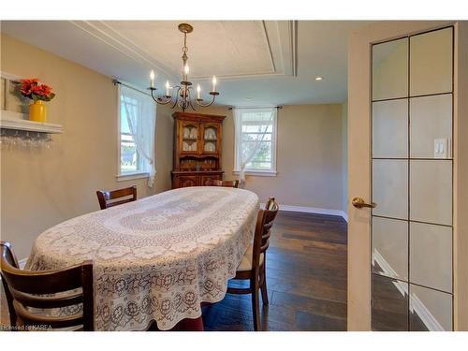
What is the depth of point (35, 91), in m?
2.047
